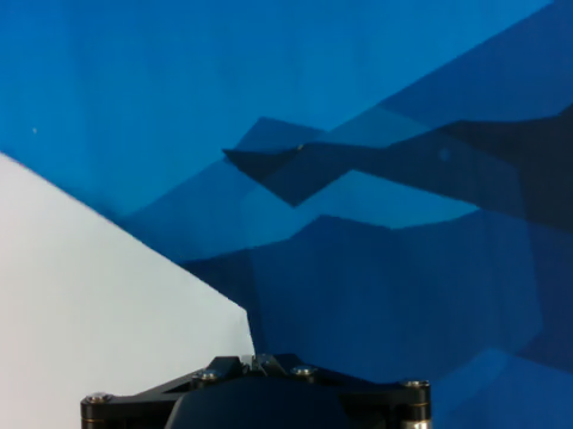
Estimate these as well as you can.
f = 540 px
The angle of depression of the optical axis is 83 degrees.
